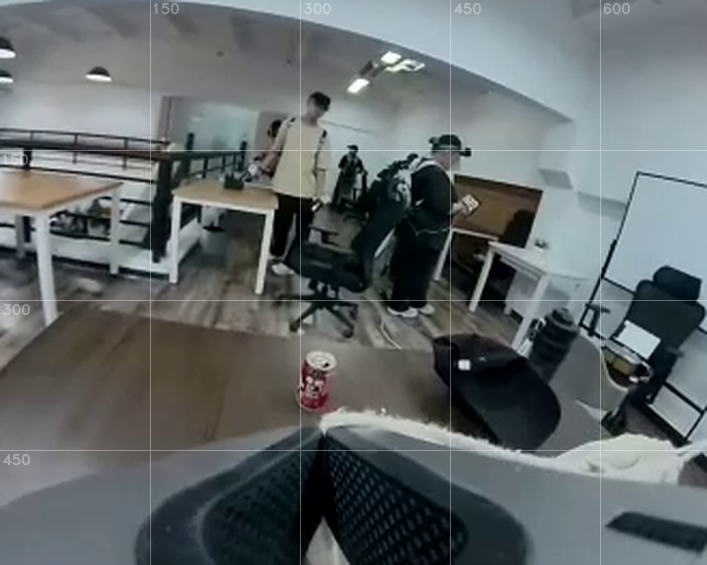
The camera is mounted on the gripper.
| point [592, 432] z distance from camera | 0.6 m. |
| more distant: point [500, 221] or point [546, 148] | Point [500, 221]. |
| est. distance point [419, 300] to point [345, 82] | 3.8 m. |
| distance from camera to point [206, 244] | 3.0 m. |
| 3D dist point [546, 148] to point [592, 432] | 3.2 m. |
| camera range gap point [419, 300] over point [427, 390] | 2.2 m. |
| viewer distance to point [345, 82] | 4.5 m. |
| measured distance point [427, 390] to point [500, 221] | 3.8 m. |
